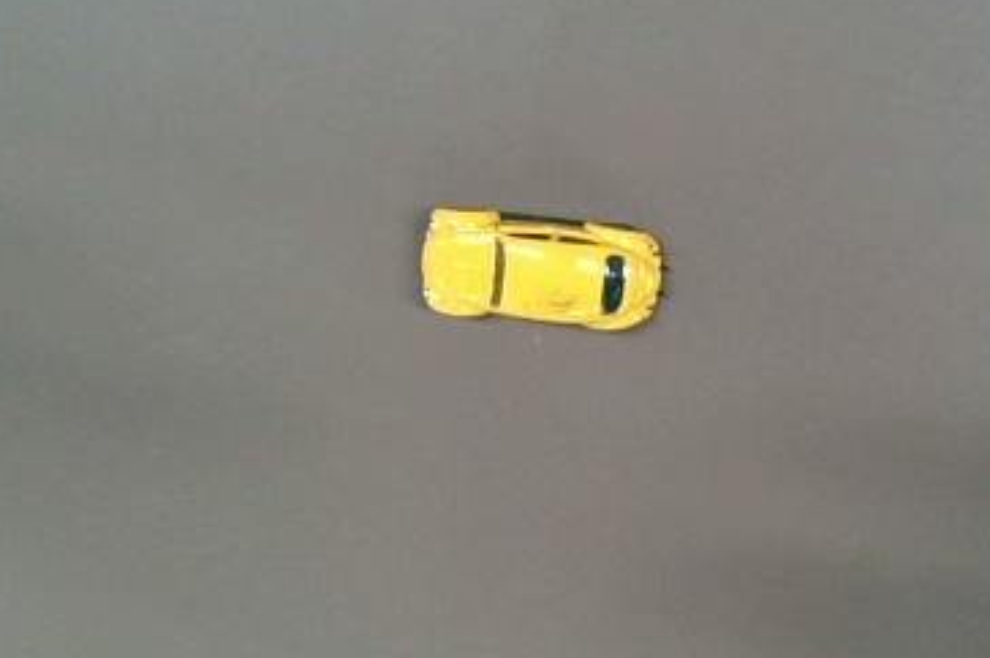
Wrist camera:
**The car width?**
Approximately 1.7 in.

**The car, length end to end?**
4.3 in.

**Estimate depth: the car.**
About 17.6 in from the camera.

